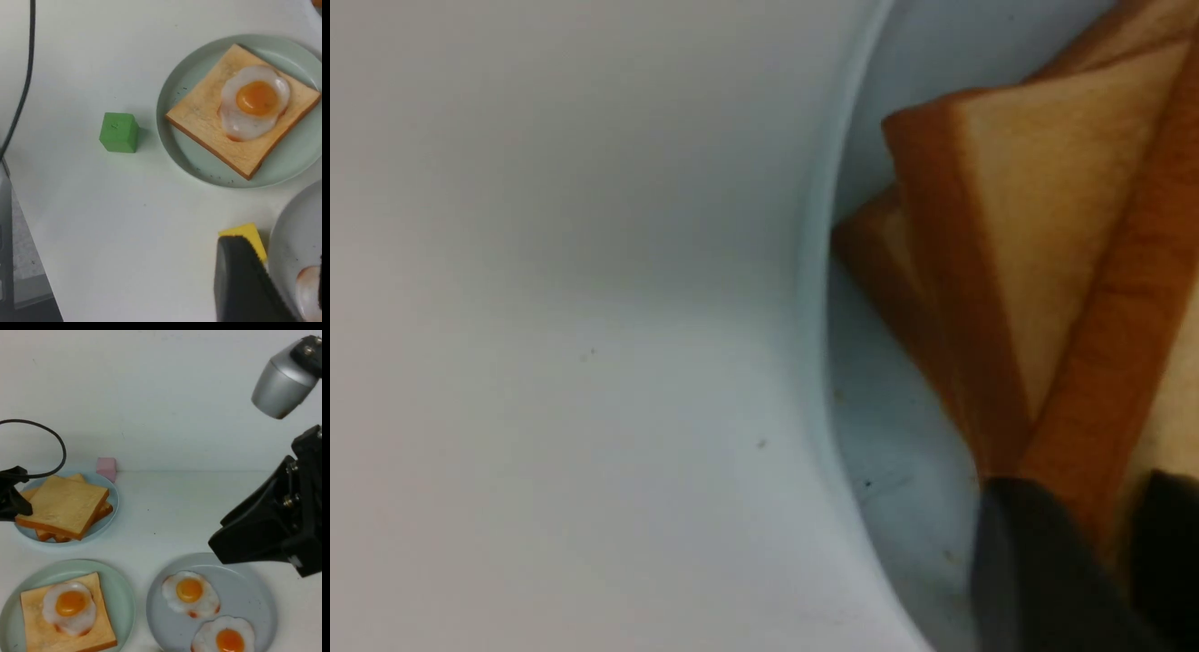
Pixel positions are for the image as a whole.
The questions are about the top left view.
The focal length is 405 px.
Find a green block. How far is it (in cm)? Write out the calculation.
Position in the image: (119, 131)
Endpoints: (117, 152), (121, 112)
Apparent span = √((121 − 117)² + (152 − 112)²) = 40 px
True span ≈ 4.6 cm
Distance = focal length × true span / apparent span = 405 × 4.6 / 40 = 46.6 cm
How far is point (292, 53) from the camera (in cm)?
44.8
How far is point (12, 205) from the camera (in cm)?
53.9
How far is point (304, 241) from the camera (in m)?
0.388
